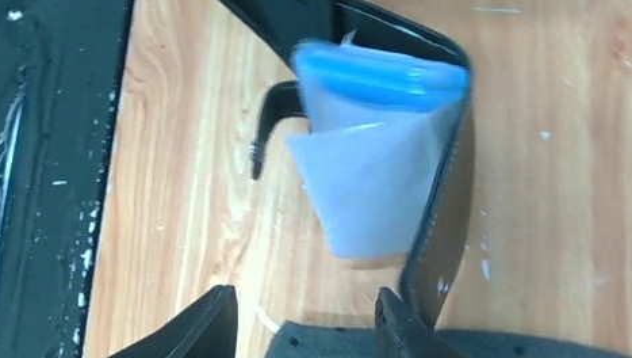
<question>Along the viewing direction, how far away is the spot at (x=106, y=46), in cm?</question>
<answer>~36.1 cm</answer>
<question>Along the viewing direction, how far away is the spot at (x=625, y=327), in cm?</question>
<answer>~24.9 cm</answer>
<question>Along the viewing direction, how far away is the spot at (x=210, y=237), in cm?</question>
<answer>~31.2 cm</answer>
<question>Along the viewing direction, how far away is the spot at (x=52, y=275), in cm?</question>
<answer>~33.2 cm</answer>
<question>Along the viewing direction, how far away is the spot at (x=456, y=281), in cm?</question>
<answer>~27.3 cm</answer>
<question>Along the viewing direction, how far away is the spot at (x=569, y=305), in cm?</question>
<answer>~25.7 cm</answer>
